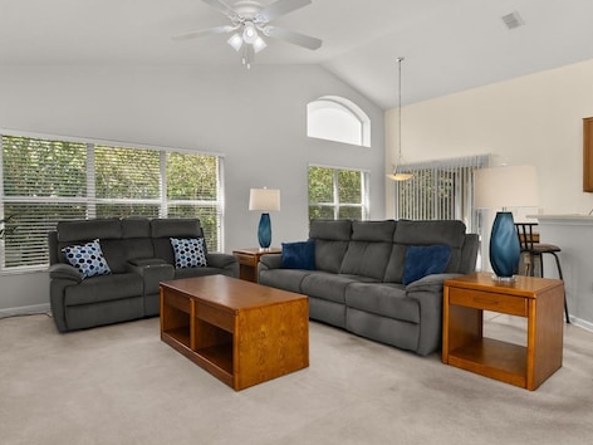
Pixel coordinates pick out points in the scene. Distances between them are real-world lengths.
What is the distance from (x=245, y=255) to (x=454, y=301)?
283 cm

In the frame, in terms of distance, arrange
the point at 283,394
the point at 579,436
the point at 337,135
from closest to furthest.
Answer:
the point at 579,436 < the point at 283,394 < the point at 337,135

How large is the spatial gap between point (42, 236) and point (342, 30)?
4.32m

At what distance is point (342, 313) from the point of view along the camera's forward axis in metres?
3.72

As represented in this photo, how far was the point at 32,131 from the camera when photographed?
14.3 ft

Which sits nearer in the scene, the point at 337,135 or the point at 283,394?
the point at 283,394

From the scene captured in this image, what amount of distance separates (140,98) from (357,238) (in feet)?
10.4

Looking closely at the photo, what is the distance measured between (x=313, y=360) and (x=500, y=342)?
1.45 m

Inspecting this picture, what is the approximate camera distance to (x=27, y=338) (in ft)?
11.4

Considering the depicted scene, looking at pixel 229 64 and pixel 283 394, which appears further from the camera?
pixel 229 64

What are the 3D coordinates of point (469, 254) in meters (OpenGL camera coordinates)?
(1.42, -0.26, -3.58)

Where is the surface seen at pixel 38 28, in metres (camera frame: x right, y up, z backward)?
(-2.23, 1.68, -3.47)

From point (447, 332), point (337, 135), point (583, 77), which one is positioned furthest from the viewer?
point (337, 135)

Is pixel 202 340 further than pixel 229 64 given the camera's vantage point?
No

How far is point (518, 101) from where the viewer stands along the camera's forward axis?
21.5 ft

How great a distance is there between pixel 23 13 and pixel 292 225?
4545 mm

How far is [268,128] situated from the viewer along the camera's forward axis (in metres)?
6.42

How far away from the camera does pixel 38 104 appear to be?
4370 millimetres

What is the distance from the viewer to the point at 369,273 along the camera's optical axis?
4149 millimetres

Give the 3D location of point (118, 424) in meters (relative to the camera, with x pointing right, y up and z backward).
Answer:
(-0.91, -1.03, -2.13)

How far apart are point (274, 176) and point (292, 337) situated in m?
3.99

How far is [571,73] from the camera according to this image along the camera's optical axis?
19.8 feet

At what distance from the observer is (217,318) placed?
279 cm
